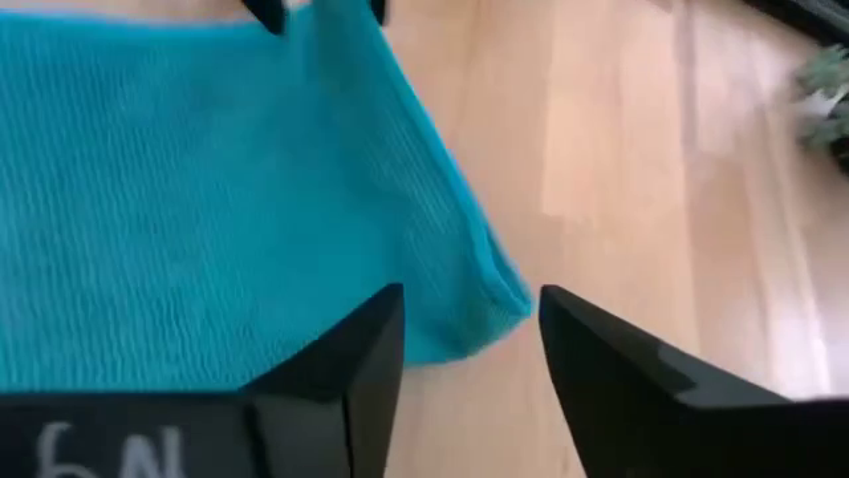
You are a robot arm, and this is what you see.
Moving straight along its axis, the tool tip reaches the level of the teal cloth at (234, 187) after 5.2 centimetres.
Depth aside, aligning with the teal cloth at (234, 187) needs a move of 7.8 centimetres to the left and 2.0 centimetres up.
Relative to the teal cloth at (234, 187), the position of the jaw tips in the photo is lower.
